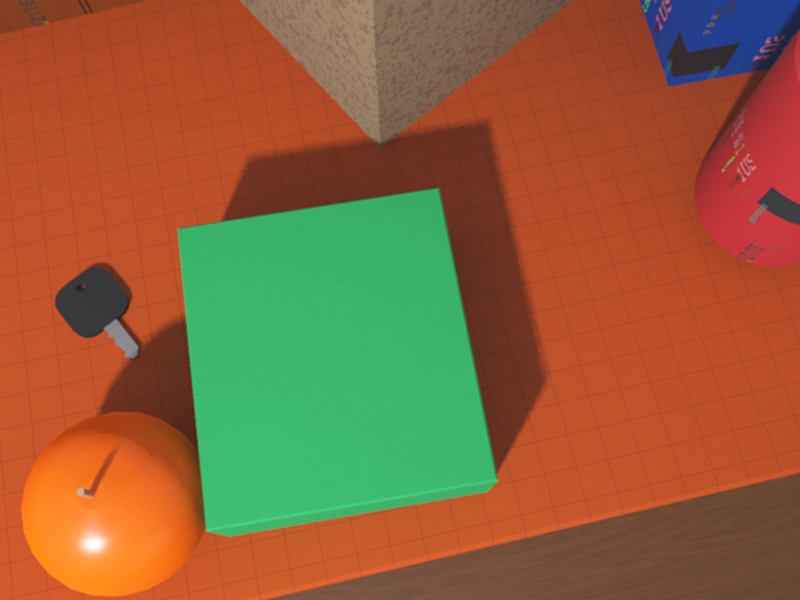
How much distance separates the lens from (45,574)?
34.5 centimetres

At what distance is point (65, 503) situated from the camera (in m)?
0.294

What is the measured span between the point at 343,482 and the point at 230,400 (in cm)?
5.3

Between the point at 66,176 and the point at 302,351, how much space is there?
0.159 metres

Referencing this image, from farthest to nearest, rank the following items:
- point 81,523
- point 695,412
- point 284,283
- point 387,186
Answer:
point 387,186 > point 695,412 > point 284,283 > point 81,523

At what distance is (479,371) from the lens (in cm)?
37.0

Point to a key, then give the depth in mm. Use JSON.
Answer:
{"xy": [96, 308], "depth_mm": 376}

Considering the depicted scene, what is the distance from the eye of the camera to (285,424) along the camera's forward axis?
0.318 meters

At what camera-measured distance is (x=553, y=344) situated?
37.4 centimetres

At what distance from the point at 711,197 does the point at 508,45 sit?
0.402ft

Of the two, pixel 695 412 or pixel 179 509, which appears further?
pixel 695 412

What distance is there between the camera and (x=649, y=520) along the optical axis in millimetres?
1097

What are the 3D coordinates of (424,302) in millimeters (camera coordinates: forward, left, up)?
(333, -10, -1)

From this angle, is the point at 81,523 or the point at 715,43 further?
the point at 715,43

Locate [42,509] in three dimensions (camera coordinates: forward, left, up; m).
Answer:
(0.296, 0.124, -0.072)

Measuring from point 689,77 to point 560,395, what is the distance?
6.58 inches

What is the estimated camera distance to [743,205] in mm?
348

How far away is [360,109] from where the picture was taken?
0.389 m
